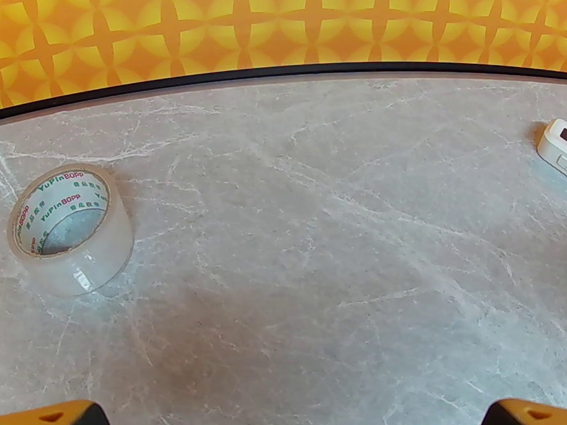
With the gripper at the image centre, which of its sides is less likely to bump the tape roll, left or right?
right

If this image were displayed mirrored, would the tape roll show up on the right or left half?
right

